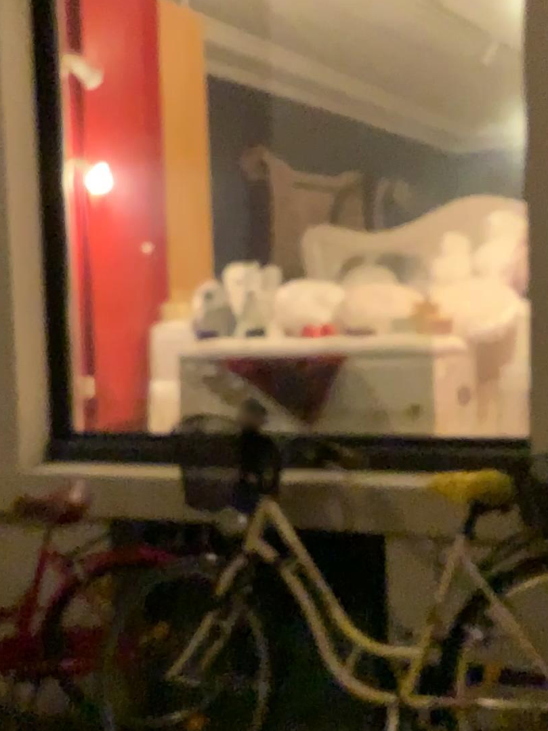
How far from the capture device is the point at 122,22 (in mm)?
4622

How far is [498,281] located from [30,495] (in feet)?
5.77

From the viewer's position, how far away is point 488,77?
3.30 metres

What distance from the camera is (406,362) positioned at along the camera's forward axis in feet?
11.7

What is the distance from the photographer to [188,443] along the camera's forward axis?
10.9 ft

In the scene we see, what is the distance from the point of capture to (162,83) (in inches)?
170

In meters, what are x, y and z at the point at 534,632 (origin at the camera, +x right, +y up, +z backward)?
(0.71, -0.72, -2.99)

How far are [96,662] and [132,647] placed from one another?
0.14 meters

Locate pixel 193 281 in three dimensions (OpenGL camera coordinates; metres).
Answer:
(-0.31, 0.33, -4.28)

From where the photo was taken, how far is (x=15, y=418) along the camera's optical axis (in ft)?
13.1

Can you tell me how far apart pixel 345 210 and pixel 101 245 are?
1313 millimetres

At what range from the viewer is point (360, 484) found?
3285 mm

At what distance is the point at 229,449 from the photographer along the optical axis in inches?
131

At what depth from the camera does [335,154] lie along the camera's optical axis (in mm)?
3572

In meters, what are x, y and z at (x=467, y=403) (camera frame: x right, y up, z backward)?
(0.61, -0.12, -3.46)
